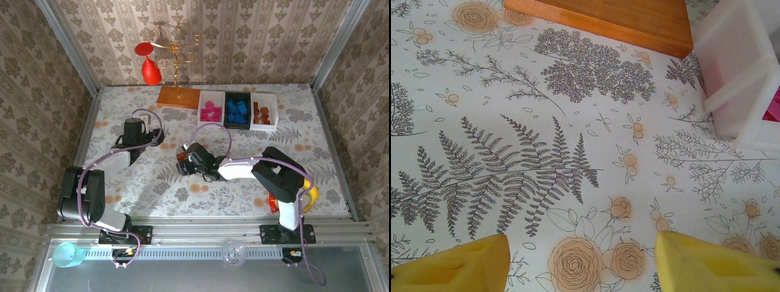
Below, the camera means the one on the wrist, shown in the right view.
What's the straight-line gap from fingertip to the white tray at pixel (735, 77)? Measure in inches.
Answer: 9.4 inches.
